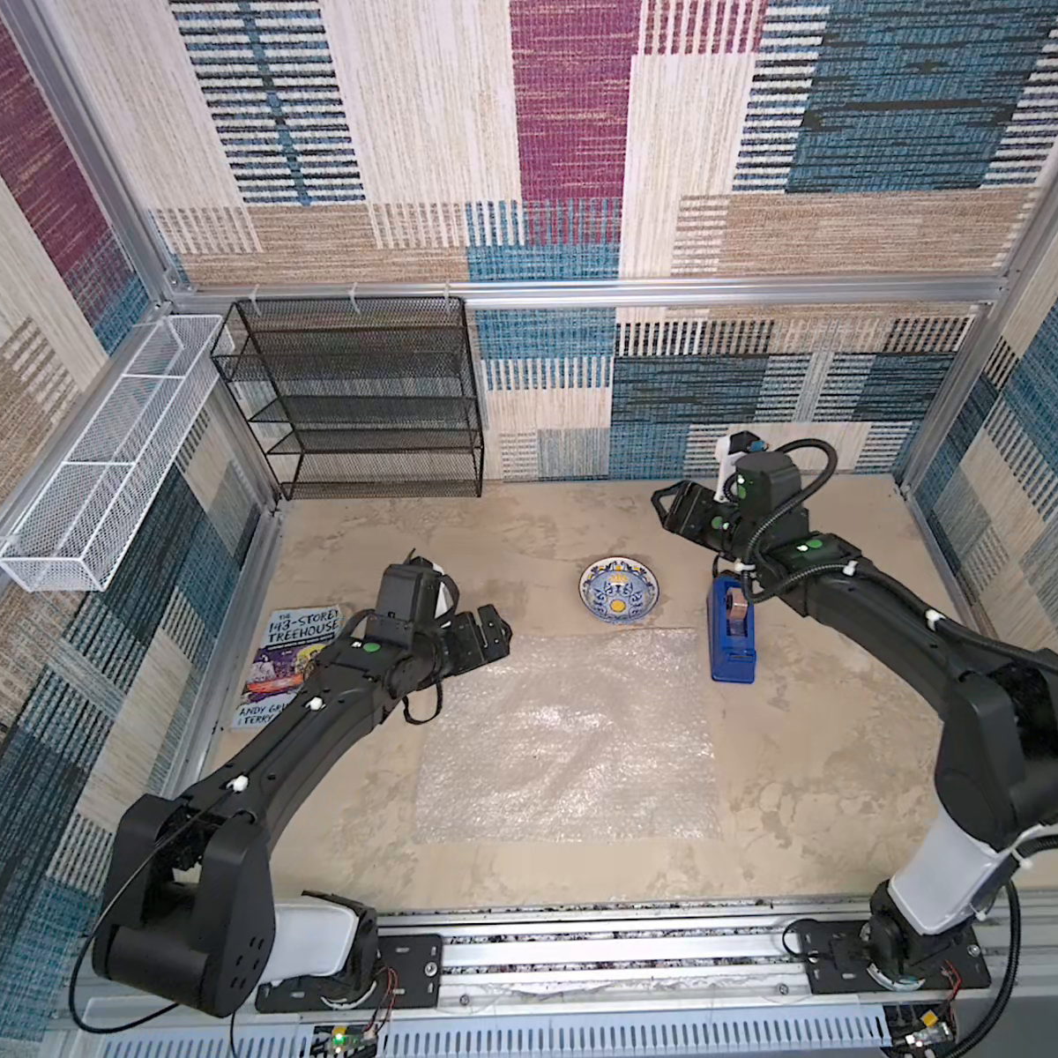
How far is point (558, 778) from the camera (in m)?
0.89
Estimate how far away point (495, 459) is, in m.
1.23
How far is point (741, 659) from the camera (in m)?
0.95
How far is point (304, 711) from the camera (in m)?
0.54
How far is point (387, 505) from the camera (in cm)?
120.8
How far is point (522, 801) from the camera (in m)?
0.87
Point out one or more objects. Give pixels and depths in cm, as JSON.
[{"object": "black mesh shelf rack", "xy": [353, 398], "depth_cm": 113.4}]
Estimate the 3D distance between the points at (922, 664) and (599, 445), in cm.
76.5
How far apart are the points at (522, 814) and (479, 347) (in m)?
0.69
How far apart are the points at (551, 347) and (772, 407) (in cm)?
40.5
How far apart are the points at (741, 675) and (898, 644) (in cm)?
43.0
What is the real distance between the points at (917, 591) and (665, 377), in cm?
54.0
